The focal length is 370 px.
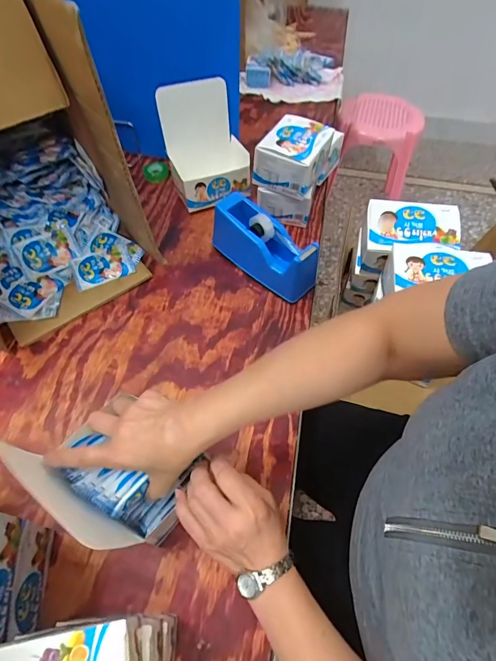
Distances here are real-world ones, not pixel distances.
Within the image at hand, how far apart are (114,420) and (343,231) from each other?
1564mm

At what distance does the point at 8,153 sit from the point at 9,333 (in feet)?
1.016

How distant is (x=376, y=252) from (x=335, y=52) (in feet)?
4.092

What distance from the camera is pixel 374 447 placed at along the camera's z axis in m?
0.620

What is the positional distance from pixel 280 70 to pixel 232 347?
42.47 inches

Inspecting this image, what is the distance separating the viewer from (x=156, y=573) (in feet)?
1.396

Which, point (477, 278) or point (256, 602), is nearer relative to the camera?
point (477, 278)

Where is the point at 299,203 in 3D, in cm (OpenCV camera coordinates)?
(10.1, -24.8, 72.0)

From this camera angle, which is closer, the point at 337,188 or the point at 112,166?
the point at 112,166

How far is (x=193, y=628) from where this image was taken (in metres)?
0.400

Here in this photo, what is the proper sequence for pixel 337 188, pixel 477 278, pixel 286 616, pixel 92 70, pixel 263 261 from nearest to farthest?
pixel 477 278, pixel 286 616, pixel 92 70, pixel 263 261, pixel 337 188

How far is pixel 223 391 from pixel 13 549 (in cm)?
25.5

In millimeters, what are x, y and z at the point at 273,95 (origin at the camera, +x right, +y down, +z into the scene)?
(84, -763, 1199)

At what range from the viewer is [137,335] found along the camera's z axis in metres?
0.613

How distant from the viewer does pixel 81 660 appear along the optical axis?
0.223m

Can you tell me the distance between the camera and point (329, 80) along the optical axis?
1.219 metres

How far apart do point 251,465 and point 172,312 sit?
28.9 centimetres

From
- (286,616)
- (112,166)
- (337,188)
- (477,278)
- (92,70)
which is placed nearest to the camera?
(477,278)

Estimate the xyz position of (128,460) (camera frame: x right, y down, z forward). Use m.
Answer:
(-0.115, 0.126, 0.357)

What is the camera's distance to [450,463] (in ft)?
0.744

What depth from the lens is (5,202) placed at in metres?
0.651

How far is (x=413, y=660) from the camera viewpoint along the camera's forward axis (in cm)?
20.5

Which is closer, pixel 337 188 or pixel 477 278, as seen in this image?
pixel 477 278
